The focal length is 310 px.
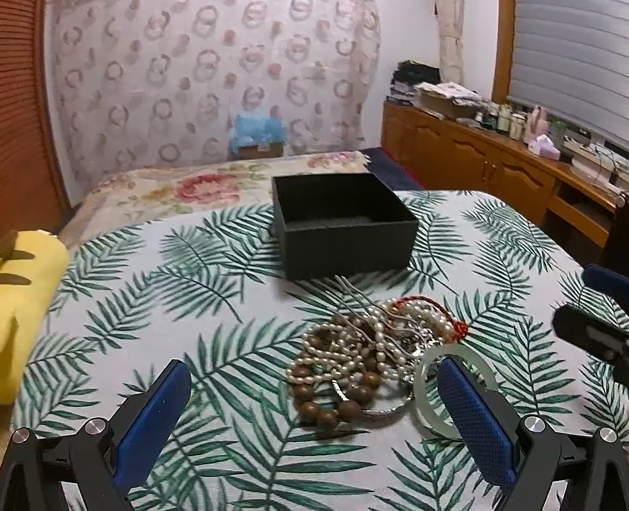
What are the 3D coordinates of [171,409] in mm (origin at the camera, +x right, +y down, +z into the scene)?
(-48, 51, 86)

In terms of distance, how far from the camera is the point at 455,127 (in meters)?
1.538

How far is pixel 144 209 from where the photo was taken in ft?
3.293

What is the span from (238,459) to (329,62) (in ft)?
7.462

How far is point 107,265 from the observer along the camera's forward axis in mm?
299

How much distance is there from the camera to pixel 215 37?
1.560m

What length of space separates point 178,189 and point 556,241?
1.787 metres

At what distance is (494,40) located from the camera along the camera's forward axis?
140.1 centimetres

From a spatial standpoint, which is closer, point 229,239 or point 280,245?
point 280,245

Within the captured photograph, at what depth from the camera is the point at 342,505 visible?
12.9 centimetres

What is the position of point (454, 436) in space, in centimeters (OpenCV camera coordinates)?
(9.2, 11.7, 15.9)

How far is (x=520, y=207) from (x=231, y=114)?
1.853m

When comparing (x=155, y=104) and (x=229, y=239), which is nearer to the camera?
(x=229, y=239)

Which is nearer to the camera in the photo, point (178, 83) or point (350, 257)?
point (350, 257)

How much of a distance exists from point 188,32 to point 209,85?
42.4cm

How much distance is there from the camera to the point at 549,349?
0.711 ft

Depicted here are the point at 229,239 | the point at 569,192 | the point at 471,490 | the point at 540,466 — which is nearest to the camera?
the point at 540,466

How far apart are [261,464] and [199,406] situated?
0.059 m

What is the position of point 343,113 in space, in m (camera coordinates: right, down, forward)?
(0.211, -1.053, 2.092)

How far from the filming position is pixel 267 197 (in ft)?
3.651

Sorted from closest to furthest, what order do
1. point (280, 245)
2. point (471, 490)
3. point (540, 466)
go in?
point (540, 466) < point (471, 490) < point (280, 245)

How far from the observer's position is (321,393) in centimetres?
19.4

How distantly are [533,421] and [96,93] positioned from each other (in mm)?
2345
